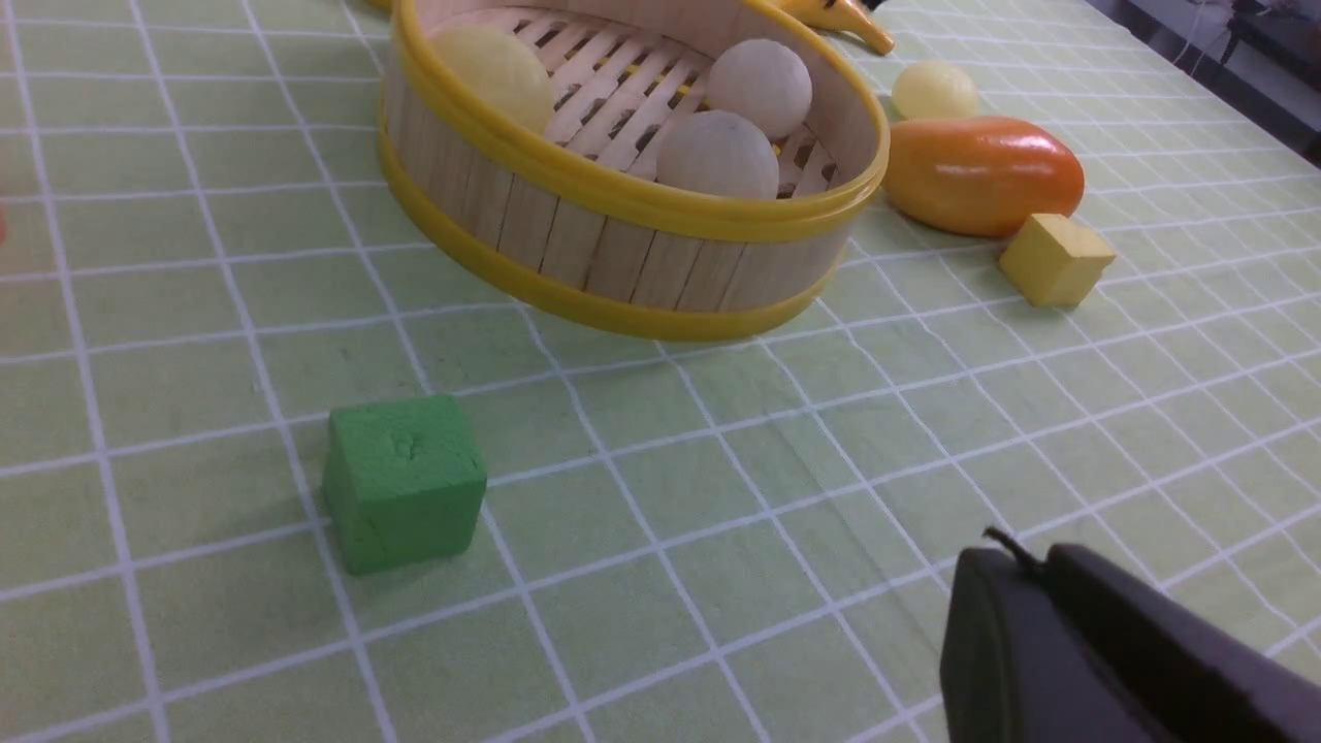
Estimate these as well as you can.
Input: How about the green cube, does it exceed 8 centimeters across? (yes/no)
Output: no
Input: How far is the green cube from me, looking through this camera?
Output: 25 centimeters
